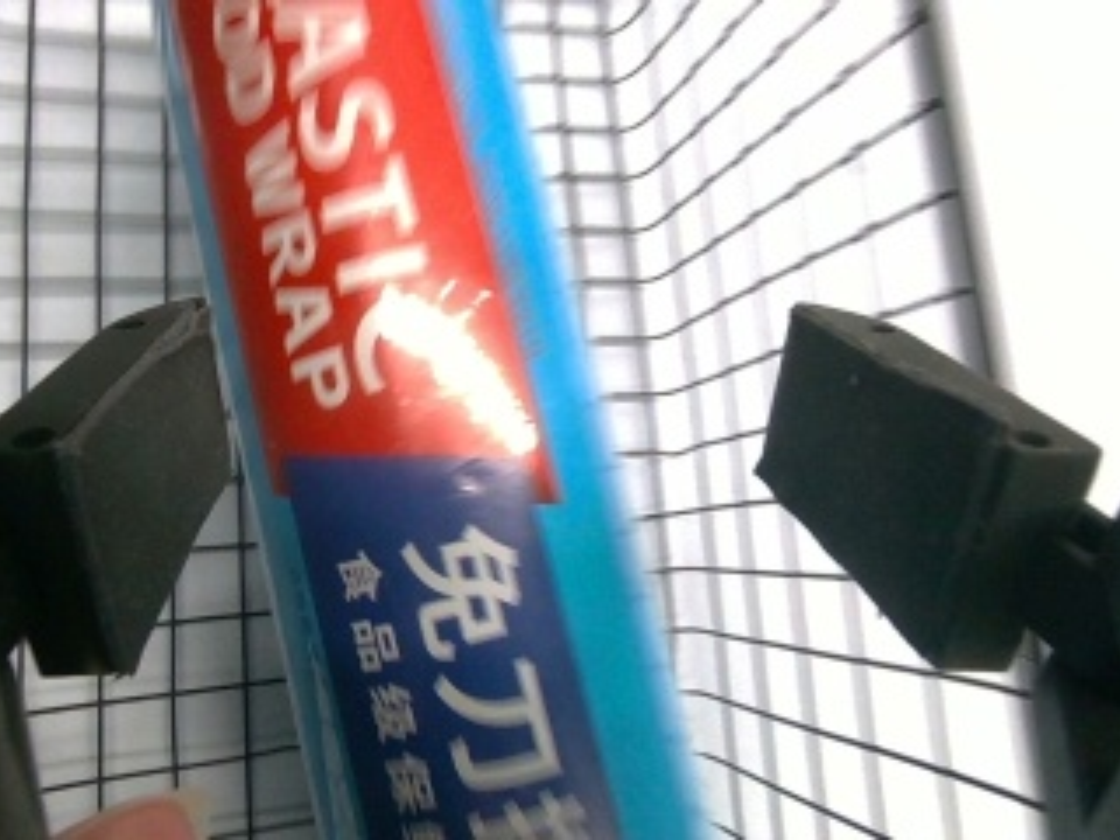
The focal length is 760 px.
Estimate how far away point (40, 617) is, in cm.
7.4
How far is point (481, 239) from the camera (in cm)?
9.8
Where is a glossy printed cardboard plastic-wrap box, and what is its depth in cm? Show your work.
Location: (414, 435)
Endpoints: (243, 459), (589, 385)
Size in pixels = sqrt((589 - 243)^2 + (459 - 385)^2) = 354 px
True size: about 4.5 cm
Distance = focal length * true size / size in pixels = 760 * 4.5 / 354 = 9.7 cm
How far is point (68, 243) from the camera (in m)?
0.144
